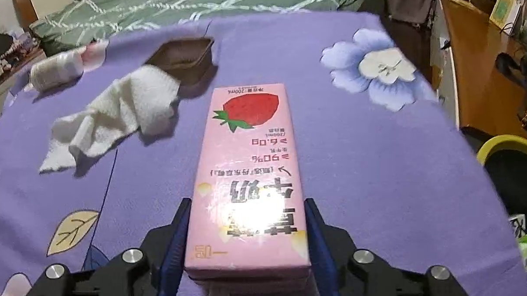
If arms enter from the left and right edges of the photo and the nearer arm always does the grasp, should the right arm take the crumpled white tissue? No
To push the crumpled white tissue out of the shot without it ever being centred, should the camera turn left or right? Right
